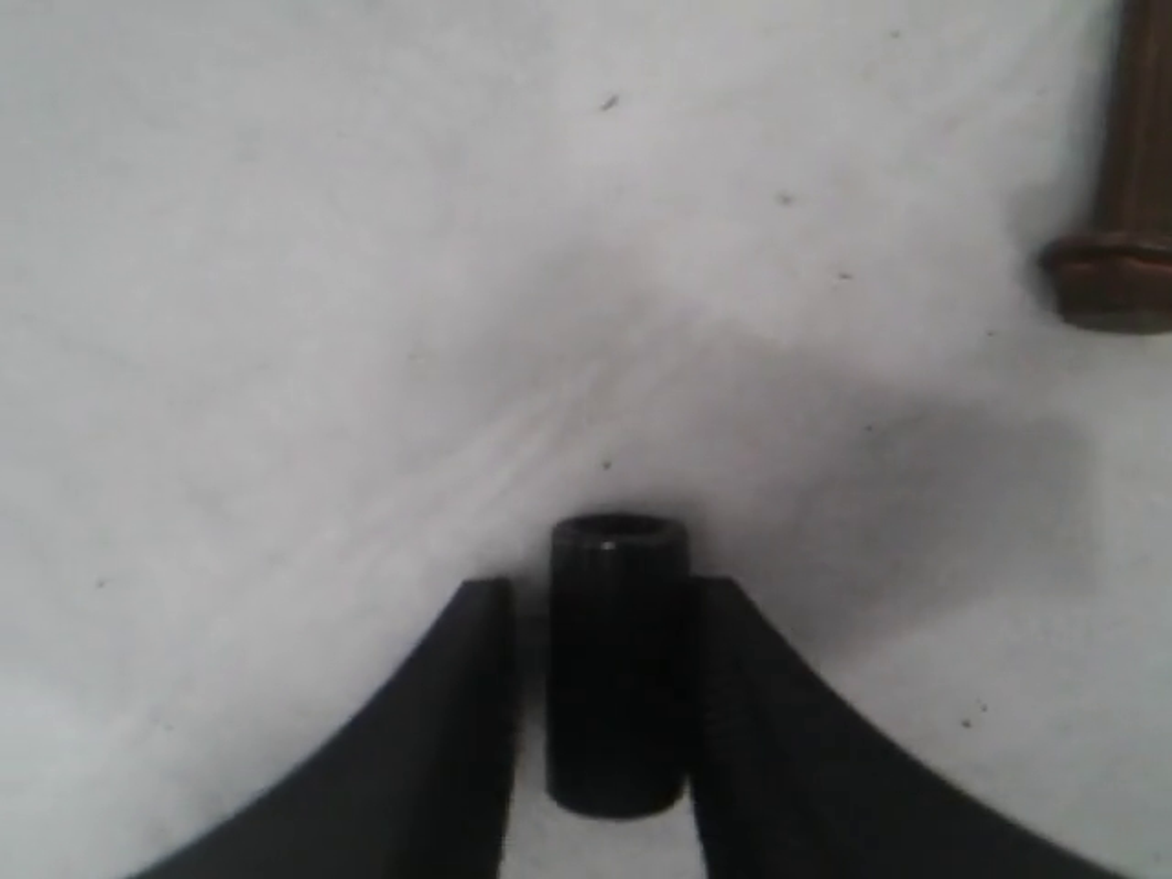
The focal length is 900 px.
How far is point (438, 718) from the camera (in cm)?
8.2
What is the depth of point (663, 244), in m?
0.12
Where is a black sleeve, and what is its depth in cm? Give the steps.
Pixel: (619, 660)
Endpoints: (615, 819), (620, 513)
Apparent size = √((620 - 615)² + (819 - 513)²) = 306 px
Physical size ≈ 3.7 cm
Distance from the camera = focal length × physical size / apparent size = 900 × 3.7 / 306 = 10.9 cm
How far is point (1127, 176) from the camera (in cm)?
11.5
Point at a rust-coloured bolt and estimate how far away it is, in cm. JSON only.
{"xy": [1110, 286], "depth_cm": 11.2}
